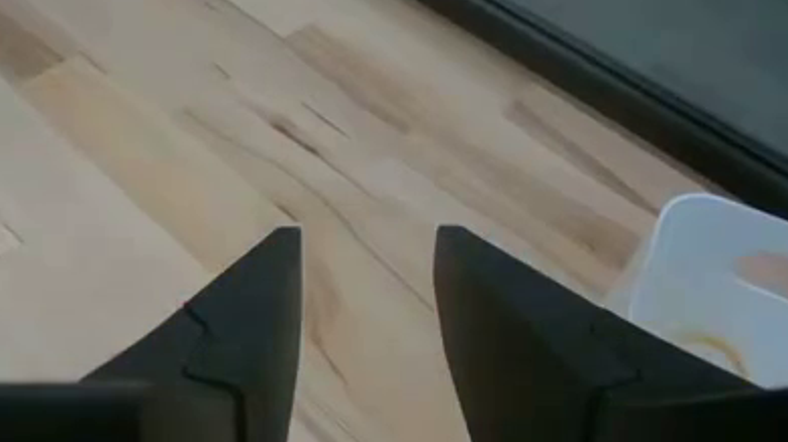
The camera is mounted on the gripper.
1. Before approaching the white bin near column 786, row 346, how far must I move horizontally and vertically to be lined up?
Jog 6.7 inches to the right and 4.1 inches down.
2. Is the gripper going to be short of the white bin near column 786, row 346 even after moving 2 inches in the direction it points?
yes
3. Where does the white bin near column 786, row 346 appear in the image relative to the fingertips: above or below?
The white bin near column 786, row 346 appears below the fingertips in the image.
